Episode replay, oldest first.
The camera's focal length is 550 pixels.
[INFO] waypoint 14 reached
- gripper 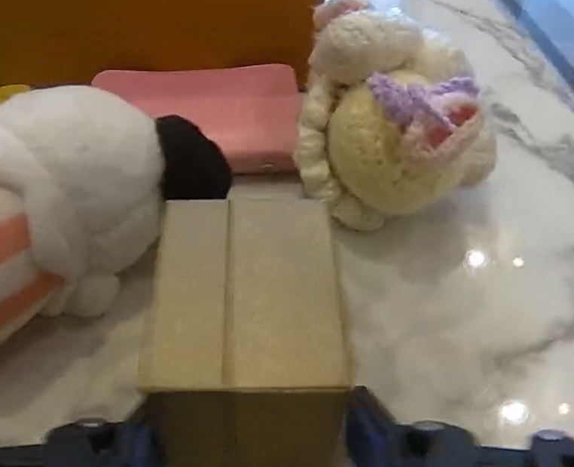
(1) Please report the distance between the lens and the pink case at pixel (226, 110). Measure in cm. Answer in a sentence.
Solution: I'd estimate 24.1 cm.
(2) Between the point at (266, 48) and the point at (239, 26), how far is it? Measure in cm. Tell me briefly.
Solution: About 1.9 cm apart.
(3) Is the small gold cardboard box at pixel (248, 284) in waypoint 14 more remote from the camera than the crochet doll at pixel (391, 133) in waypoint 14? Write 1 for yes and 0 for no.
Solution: 0
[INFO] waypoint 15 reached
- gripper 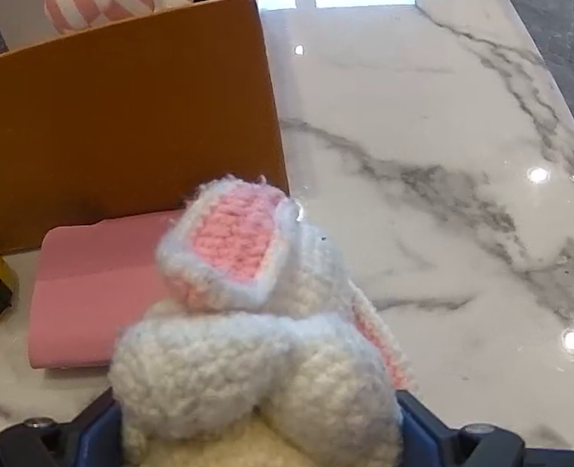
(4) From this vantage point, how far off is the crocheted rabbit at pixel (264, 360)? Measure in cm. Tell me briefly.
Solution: Estimated at 9.6 cm.
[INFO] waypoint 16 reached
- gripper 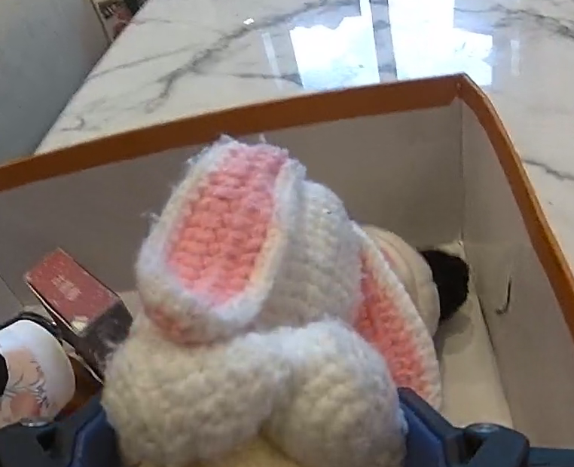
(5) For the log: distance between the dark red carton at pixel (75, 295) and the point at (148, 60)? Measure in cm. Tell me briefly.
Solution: Around 43.3 cm.
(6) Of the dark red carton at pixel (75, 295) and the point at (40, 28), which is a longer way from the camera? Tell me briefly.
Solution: The point at (40, 28).
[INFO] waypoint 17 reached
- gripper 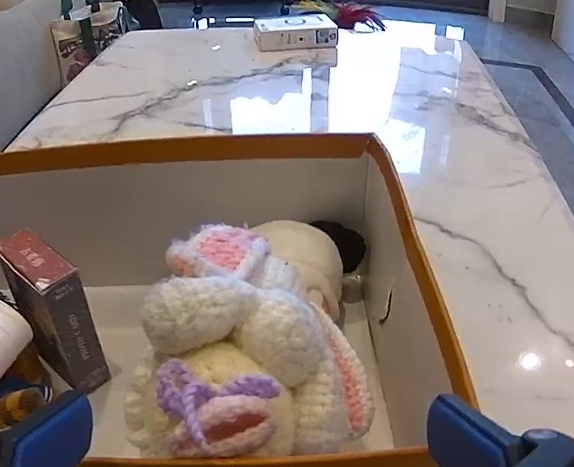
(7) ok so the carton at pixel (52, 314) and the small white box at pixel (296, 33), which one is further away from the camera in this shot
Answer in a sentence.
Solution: The small white box is deeper.
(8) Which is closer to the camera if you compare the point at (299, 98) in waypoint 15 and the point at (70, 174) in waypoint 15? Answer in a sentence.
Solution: The point at (70, 174) in waypoint 15 sits closer.
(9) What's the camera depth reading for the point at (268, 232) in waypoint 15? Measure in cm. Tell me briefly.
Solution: Roughly 11.6 cm from the viewpoint.
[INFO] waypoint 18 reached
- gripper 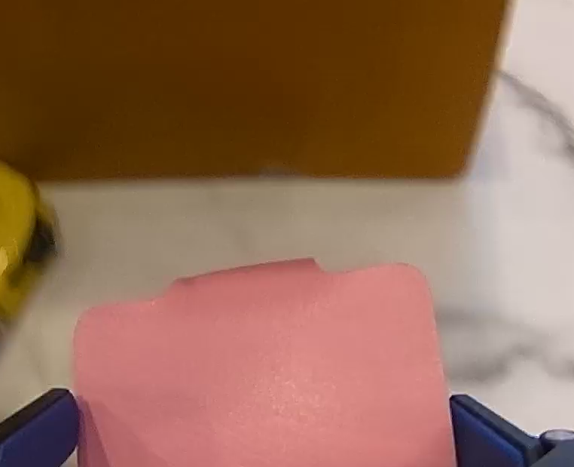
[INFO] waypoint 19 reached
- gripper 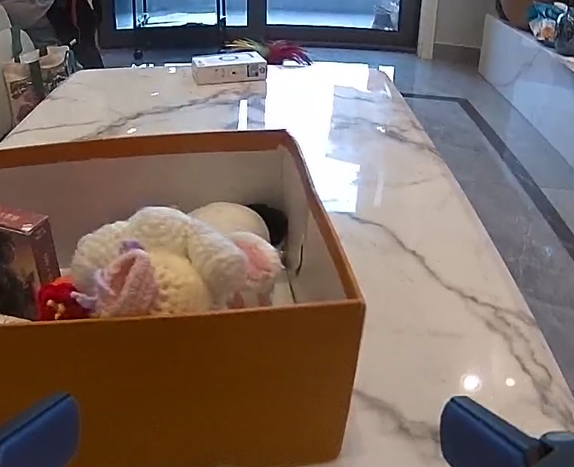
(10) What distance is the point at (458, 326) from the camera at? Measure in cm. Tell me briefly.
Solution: Around 40.6 cm.
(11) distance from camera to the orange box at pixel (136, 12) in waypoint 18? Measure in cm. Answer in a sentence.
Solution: It's roughly 12.6 cm from the lens.
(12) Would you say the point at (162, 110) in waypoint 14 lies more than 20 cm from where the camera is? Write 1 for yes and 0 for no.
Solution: 1
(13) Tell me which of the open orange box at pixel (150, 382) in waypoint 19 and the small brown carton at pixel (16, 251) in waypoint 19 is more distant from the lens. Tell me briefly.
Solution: the small brown carton
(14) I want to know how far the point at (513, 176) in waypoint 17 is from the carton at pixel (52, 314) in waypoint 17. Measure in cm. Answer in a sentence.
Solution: I get 42.0 cm.
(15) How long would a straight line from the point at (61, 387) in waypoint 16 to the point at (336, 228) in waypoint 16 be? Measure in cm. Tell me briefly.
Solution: Roughly 14.4 cm in a straight line.
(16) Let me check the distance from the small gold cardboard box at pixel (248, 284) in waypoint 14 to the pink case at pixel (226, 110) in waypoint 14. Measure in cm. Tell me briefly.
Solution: Around 14.3 cm, point to point.
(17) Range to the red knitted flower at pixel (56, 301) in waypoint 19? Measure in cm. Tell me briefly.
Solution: 33.0 cm.
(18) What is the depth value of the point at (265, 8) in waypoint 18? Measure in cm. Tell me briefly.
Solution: 12.4 cm from the camera.
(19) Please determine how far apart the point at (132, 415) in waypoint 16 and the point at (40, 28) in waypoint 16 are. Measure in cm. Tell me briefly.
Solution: Around 118.4 cm.
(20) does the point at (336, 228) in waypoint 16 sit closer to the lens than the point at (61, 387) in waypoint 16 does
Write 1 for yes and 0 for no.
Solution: 1
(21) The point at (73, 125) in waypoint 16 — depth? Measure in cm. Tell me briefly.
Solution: Roughly 52.1 cm.
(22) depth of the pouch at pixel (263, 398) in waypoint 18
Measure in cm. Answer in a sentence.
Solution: That's 11.6 cm.
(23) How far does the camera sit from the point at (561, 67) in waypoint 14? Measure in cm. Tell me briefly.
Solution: Close to 127.9 cm.
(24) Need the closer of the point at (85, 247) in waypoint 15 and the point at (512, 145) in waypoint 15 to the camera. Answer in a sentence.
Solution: It looks like the point at (85, 247) in waypoint 15 is nearer.
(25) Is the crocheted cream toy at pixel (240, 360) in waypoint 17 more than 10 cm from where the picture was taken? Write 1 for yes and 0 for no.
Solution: 1
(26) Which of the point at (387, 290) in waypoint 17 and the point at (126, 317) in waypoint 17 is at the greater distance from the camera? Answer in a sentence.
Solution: It would be the point at (126, 317) in waypoint 17.
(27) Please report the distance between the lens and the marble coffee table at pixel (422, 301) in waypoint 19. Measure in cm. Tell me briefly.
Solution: About 43.2 cm.
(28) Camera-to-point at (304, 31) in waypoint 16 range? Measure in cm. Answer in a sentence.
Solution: Its depth is about 56.3 cm.
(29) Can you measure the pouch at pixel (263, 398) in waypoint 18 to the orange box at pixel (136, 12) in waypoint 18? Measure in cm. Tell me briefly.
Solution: About 9.4 cm.
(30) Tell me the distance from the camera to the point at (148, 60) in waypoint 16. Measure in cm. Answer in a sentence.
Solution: It's 59.1 cm away.
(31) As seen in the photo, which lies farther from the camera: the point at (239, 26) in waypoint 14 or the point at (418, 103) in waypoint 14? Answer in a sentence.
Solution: The point at (239, 26) in waypoint 14 is the more distant one.
